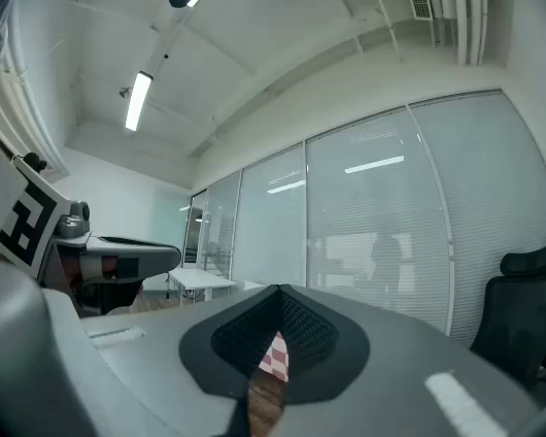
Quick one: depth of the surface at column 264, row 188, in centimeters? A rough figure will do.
Depth: 181 centimeters.
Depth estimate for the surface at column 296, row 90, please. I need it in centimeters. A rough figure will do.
It's about 177 centimeters away.
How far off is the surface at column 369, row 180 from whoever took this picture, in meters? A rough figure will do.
1.04 meters from the camera.
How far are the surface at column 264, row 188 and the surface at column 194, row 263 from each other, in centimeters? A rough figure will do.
Straight line: 250 centimeters.
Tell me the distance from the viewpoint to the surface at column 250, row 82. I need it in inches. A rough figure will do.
Around 68 inches.
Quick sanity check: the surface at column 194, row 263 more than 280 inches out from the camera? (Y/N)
N.
